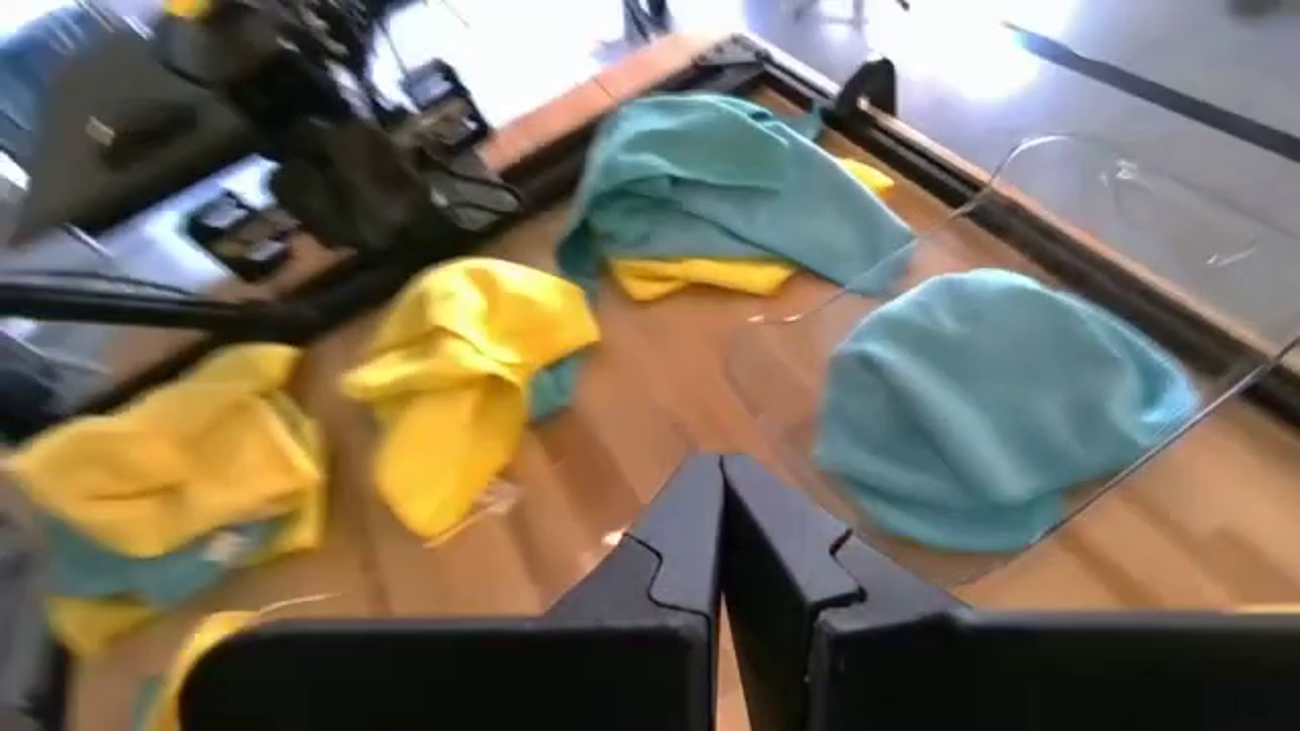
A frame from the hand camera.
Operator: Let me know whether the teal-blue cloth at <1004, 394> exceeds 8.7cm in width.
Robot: yes
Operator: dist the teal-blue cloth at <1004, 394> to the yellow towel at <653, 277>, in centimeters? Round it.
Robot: approx 27cm
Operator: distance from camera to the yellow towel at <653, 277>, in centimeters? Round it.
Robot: Looks like 53cm.
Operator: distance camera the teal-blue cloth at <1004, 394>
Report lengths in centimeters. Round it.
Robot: Roughly 37cm from the viewpoint.
